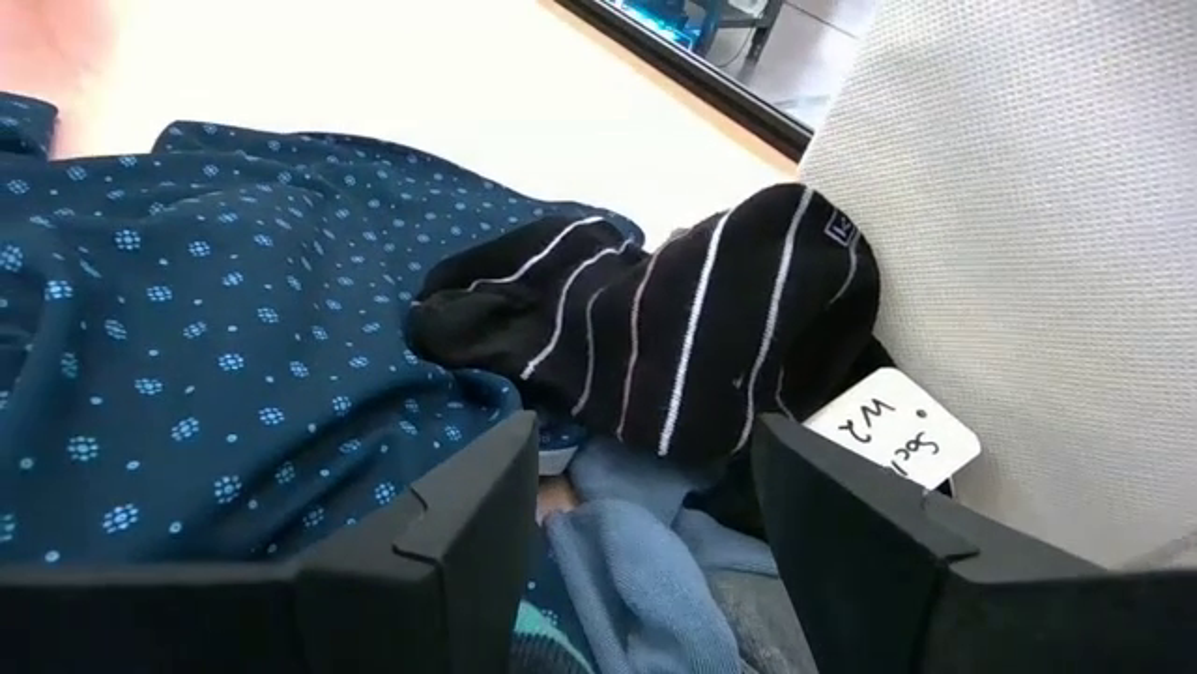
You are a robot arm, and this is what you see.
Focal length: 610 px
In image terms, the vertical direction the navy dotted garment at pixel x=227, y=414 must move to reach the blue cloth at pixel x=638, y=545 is down.
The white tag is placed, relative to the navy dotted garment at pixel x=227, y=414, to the right in this shot.
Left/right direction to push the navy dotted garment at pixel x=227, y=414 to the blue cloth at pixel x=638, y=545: right.
